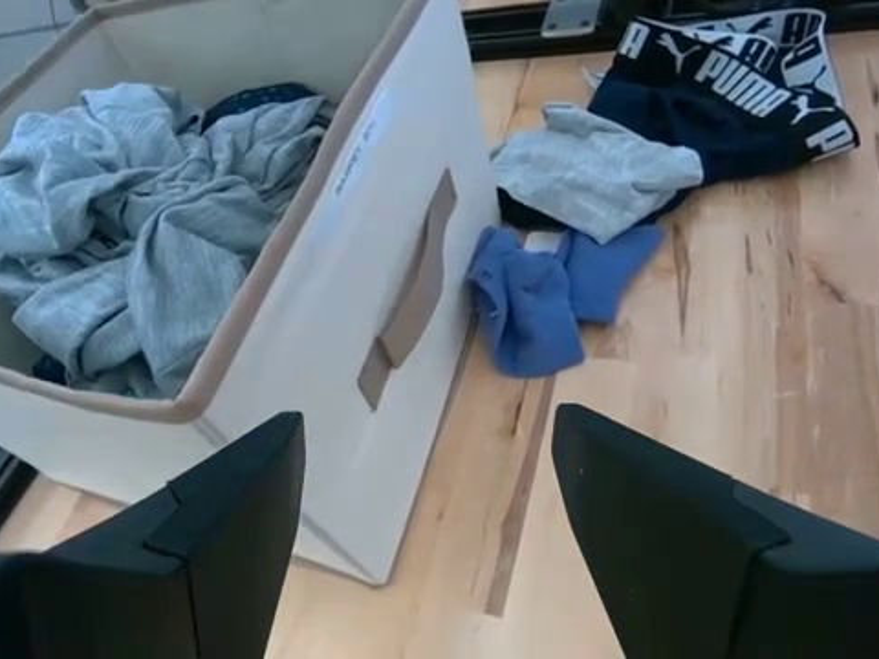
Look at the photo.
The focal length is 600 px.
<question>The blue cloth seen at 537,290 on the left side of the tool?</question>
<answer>nope</answer>
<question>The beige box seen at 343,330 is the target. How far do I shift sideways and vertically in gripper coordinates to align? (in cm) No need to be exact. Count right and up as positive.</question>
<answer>[-3, -3]</answer>
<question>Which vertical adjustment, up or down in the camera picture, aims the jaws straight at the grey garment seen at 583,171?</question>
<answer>up</answer>
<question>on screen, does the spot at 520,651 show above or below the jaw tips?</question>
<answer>below</answer>
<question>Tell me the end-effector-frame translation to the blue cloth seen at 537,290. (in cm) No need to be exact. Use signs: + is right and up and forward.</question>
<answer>[9, -5, 27]</answer>
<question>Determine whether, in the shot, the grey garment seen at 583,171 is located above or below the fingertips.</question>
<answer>above</answer>
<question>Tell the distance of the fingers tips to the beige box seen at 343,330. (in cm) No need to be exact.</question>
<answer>14</answer>
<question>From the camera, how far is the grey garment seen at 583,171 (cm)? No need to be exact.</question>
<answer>44</answer>
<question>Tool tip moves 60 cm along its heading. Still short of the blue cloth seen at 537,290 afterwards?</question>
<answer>nope</answer>
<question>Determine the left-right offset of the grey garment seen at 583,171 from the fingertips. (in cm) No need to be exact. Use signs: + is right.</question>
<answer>14</answer>
